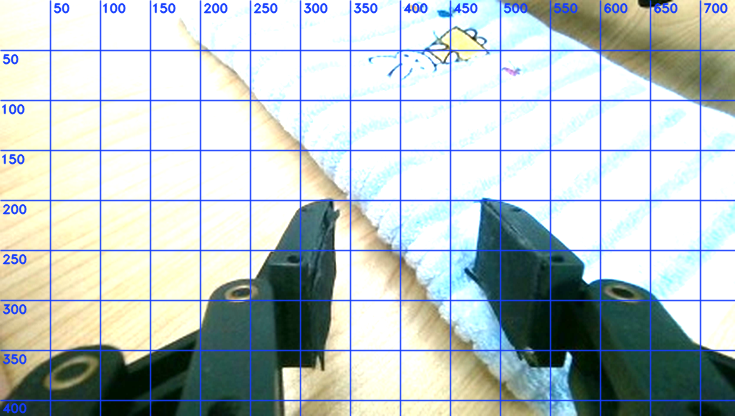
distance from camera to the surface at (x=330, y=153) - 132 millimetres
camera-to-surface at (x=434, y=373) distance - 109 millimetres
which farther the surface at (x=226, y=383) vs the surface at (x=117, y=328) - The surface at (x=117, y=328)
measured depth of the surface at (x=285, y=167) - 148 millimetres
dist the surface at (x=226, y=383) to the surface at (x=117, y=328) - 86 millimetres
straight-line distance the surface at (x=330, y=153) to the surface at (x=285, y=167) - 26 millimetres
